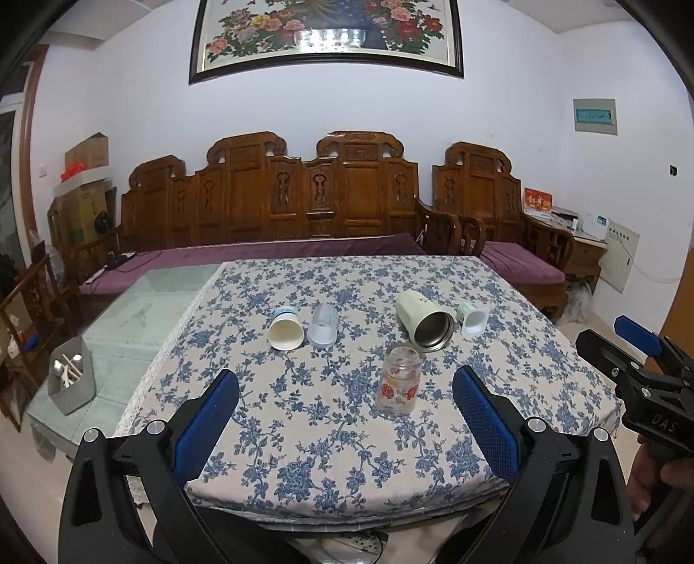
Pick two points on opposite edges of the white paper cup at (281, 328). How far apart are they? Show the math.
Actual span ≈ 6.5 cm
Opposite edges: (269, 328), (302, 328)
Span in the image = 302 − 269 = 33 px
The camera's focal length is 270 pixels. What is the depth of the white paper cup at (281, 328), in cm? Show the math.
Depth = focal length × actual span ÷ span in the image = 270 × 6.5 ÷ 33 = 53.2 cm
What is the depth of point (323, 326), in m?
0.516
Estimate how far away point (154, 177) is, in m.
1.361
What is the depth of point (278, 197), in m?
1.489
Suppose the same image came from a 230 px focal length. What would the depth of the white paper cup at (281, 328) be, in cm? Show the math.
Depth = focal length × actual span ÷ span in the image = 230 × 6.5 ÷ 33 = 45.3 cm
